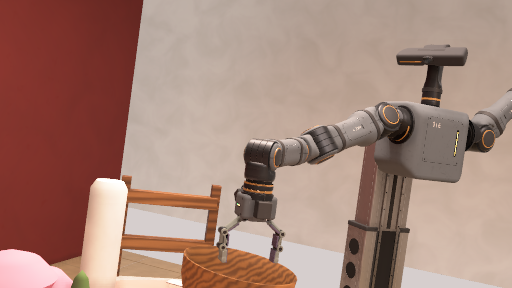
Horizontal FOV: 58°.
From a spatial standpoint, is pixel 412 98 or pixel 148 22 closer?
pixel 412 98

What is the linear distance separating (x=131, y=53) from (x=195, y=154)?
2055 mm

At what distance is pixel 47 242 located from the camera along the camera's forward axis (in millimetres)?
3506

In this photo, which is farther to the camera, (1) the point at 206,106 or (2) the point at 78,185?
(1) the point at 206,106

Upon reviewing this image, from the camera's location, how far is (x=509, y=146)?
4751mm

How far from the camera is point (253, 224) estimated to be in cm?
566.1

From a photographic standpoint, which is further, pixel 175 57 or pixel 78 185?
pixel 175 57

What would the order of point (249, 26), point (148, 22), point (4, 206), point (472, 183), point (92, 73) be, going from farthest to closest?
point (148, 22)
point (249, 26)
point (472, 183)
point (92, 73)
point (4, 206)

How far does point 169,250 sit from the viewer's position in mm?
2017

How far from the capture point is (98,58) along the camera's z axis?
3762 mm

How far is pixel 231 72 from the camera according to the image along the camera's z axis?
19.074 ft

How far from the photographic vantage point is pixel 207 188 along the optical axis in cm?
588.1

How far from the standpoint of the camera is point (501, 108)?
1.630m

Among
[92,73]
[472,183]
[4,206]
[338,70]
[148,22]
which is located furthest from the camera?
[148,22]

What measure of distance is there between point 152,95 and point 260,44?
162.9 cm

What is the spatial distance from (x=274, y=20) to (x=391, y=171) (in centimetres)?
441.0

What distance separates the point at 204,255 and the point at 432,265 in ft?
14.274

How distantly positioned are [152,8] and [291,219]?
3.351 metres

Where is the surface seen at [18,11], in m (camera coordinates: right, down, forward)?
(-1.535, -0.857, 2.990)

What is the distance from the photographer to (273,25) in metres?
5.644

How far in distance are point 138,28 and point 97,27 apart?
1.828ft

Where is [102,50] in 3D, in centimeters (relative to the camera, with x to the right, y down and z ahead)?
(-125.9, -76.7, 379.4)

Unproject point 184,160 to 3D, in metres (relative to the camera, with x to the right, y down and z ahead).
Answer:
(-0.928, 0.214, 6.002)
